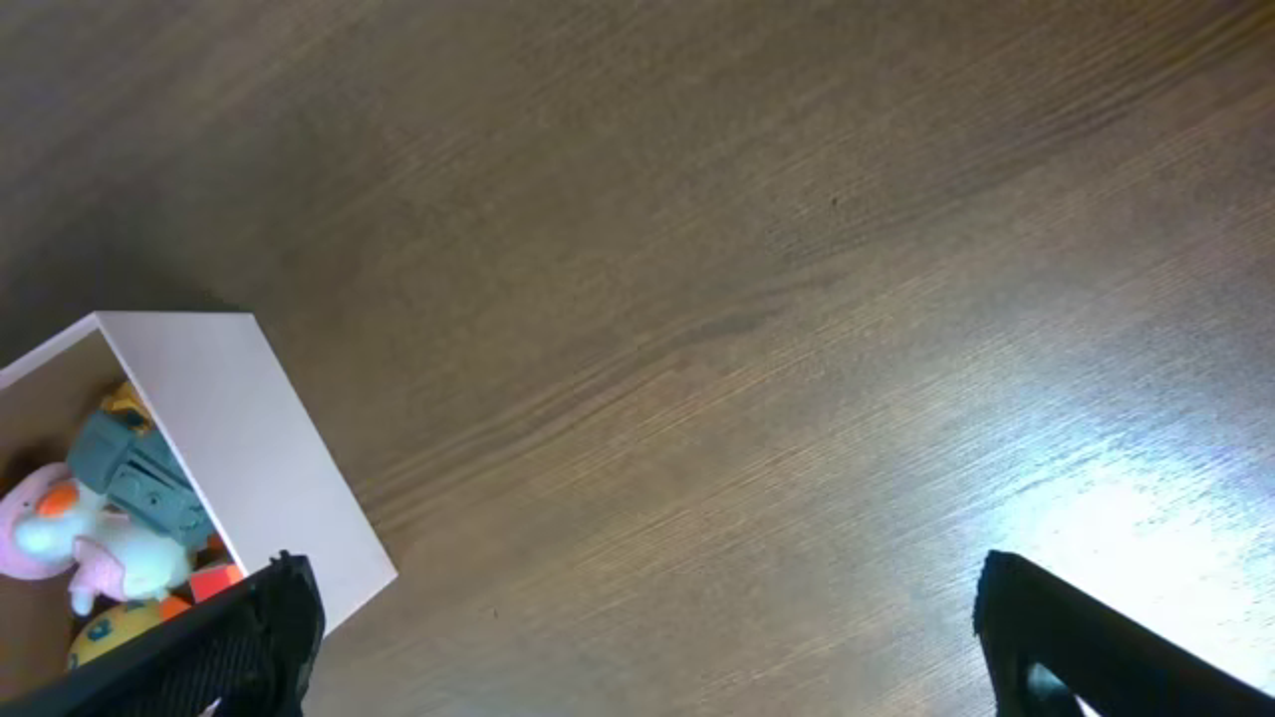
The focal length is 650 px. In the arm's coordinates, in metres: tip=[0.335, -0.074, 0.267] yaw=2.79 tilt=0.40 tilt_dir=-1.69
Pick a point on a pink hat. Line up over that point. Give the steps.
Pink hat: at (36, 570)
Where the gripper would land: (682, 400)
Gap right in the picture ~ -0.367 m
Gap up in the picture ~ -0.100 m
Picture right, in the arm's axes = (cos(yaw), sin(yaw)) = (cos(2.79), sin(2.79)) = (-0.939, 0.344)
Picture up, in the arm's axes = (-sin(yaw), cos(yaw)) = (-0.344, -0.939)
Move = gap right * picture right + gap up * picture up = -0.367 * (-0.939, 0.344) + (-0.100) * (-0.344, -0.939) = (0.379, -0.032) m
New position = tip + move = (0.335, -0.074) + (0.379, -0.032) = (0.714, -0.106) m
Length of the move = sqrt(0.379**2 + (-0.032)**2) = 0.380 m
Lined up before the move (within 0.02 m)? 0.380 >= 0.02, so no
